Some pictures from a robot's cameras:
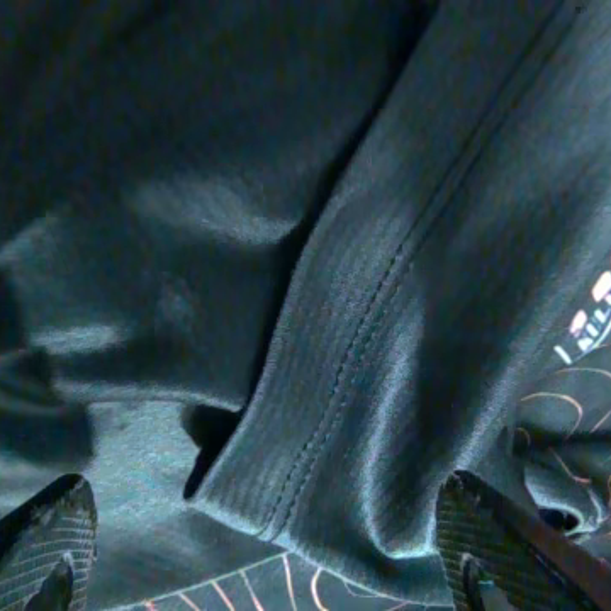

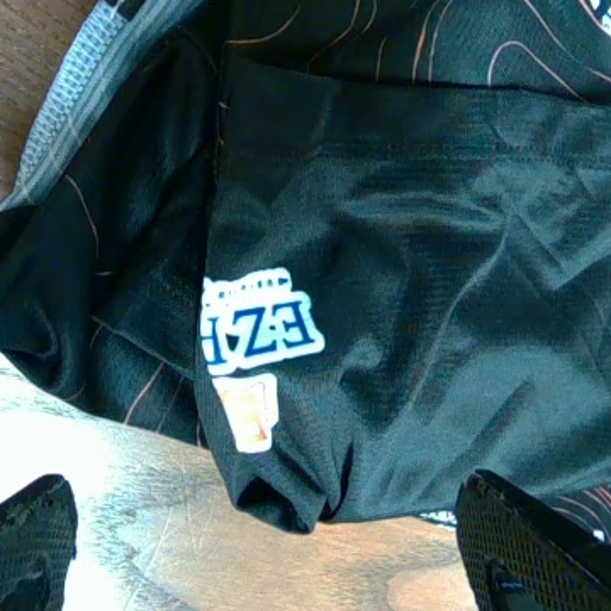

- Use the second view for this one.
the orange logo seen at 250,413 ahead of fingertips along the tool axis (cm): 3.7
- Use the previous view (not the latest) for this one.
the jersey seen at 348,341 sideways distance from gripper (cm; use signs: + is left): -1.5
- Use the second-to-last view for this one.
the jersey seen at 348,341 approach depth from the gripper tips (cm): 1.5
